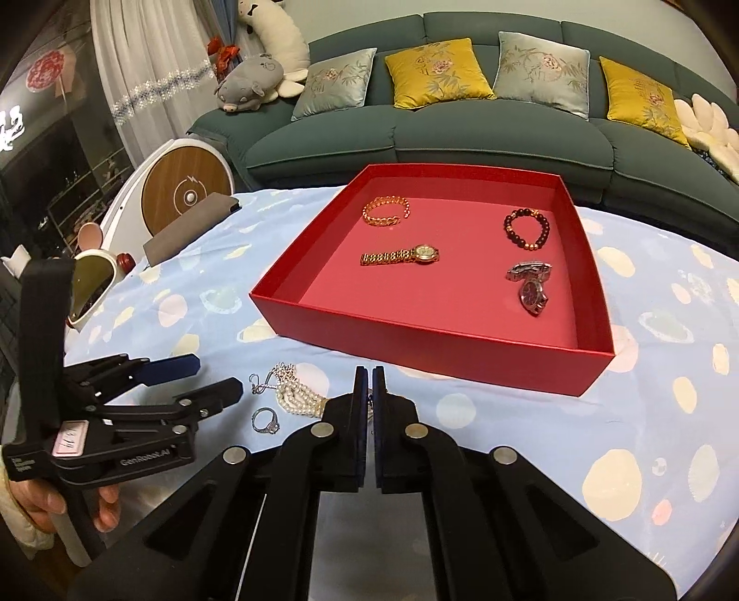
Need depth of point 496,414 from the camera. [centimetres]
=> 14.9
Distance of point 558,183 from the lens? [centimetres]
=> 24.6
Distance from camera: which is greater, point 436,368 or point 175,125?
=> point 175,125
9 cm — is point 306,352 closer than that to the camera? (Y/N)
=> N.
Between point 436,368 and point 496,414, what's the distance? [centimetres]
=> 4.9
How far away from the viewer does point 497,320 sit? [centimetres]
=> 19.7
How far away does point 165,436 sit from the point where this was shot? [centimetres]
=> 9.7
